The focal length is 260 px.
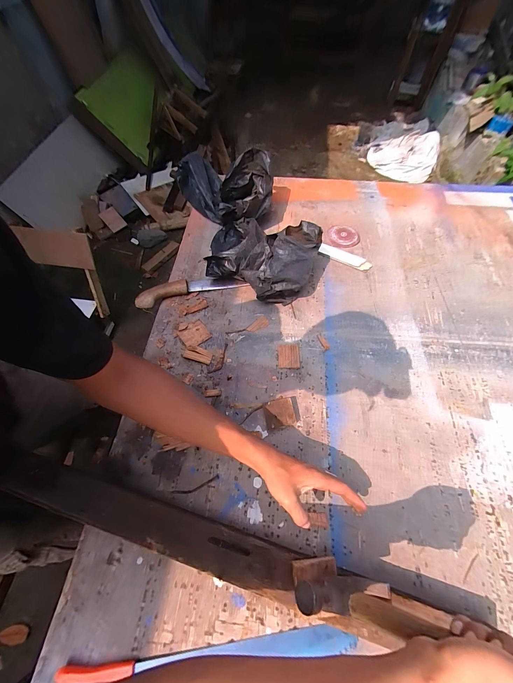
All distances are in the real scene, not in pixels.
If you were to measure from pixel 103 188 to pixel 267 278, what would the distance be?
202.0 cm

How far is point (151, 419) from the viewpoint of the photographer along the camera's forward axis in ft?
1.184

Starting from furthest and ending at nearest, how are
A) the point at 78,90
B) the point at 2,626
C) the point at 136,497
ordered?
the point at 78,90 → the point at 2,626 → the point at 136,497

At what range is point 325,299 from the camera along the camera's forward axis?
674mm

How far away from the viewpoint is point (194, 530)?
15.77 inches

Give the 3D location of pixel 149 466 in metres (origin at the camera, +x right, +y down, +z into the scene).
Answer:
(-0.197, 0.231, 0.488)

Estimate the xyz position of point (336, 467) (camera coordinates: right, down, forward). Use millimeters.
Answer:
(146, 229, 482)

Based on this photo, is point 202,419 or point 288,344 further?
point 288,344

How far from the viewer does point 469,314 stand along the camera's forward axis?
2.078ft

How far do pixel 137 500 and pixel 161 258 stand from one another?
5.081ft

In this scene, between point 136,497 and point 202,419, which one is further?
point 136,497

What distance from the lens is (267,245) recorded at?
0.603 metres

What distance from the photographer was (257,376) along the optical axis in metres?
0.571

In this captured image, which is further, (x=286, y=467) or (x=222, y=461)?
(x=222, y=461)

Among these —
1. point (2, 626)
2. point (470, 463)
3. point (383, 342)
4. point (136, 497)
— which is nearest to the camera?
point (136, 497)

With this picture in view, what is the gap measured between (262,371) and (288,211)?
54.3cm

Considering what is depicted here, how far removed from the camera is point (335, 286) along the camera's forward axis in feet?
2.271

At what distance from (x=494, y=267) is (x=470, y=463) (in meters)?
0.540

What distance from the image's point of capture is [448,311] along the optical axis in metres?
0.643

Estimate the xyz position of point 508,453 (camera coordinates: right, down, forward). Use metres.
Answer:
(0.464, 0.206, 0.488)

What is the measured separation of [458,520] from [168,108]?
2952 millimetres

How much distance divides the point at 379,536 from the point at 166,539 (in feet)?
1.109

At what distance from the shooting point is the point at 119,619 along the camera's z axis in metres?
0.386
